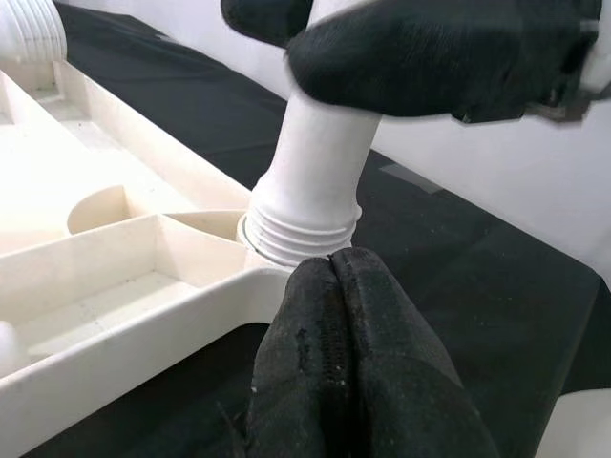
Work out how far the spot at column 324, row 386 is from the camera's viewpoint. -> 58 mm
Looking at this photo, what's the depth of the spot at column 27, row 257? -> 141 mm
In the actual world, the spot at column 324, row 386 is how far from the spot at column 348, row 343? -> 9 mm
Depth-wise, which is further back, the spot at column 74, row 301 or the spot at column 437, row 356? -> The spot at column 74, row 301
